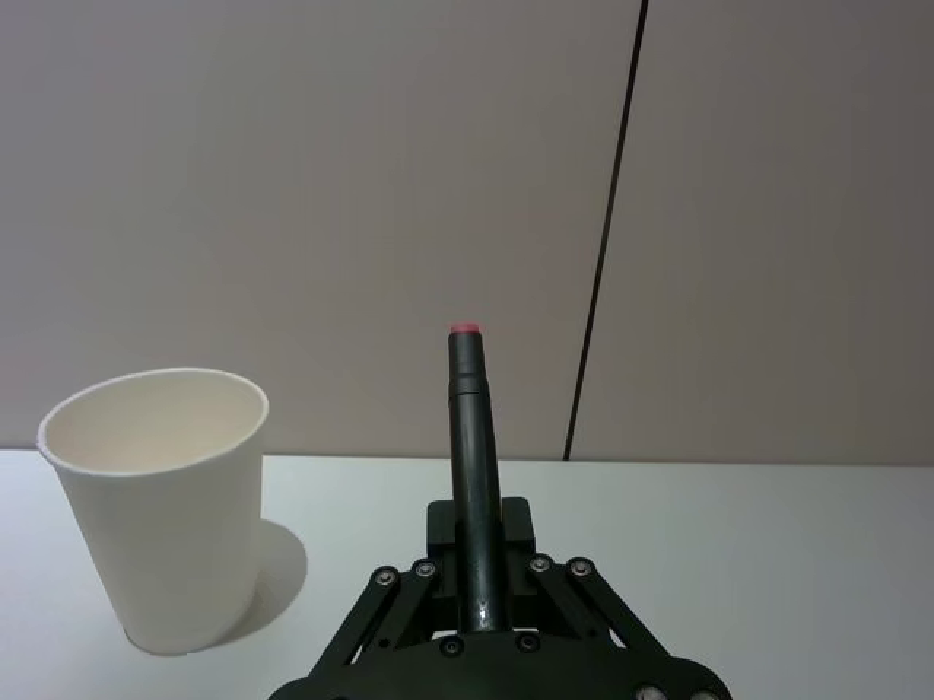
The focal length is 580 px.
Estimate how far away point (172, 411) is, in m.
0.288
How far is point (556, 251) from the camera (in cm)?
37.0
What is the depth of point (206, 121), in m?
0.323
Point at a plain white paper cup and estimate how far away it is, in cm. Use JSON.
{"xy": [162, 512], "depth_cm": 22.7}
